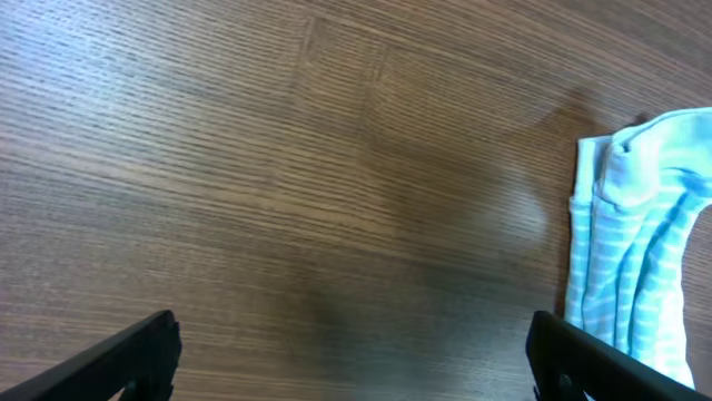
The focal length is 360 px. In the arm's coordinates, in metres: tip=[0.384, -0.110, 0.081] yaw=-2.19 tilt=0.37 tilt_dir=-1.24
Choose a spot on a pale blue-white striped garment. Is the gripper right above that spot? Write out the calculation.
Pale blue-white striped garment: pixel (641, 198)
Where the gripper would land: (315, 239)
Error right in the picture ≈ 0.170 m
Error up in the picture ≈ 0.022 m
Picture right, in the arm's axes = (cos(yaw), sin(yaw)) = (cos(-2.19), sin(-2.19)) = (-0.580, -0.814)
Picture up, in the arm's axes = (-sin(yaw), cos(yaw)) = (0.814, -0.580)
Move = error right × picture right + error up × picture up = 0.170 × (-0.580, -0.814) + 0.022 × (0.814, -0.580) = (-0.081, -0.151) m
New position = tip + move = (0.384, -0.110) + (-0.081, -0.151) = (0.303, -0.261) m
Length of the move = √((-0.081)² + (-0.151)²) = 0.171 m
Lined up (within 0.02 m)? 0.171 ≥ 0.02, so no
